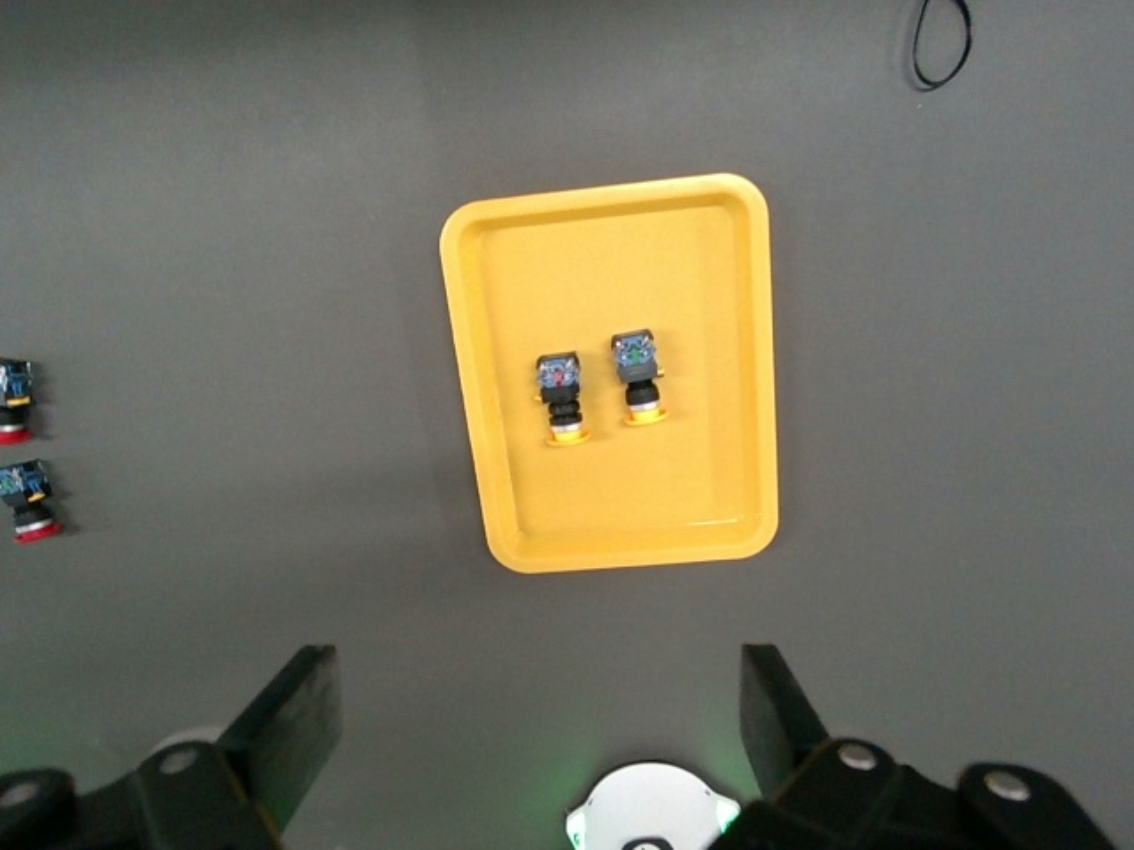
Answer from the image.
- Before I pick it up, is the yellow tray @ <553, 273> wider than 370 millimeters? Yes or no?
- No
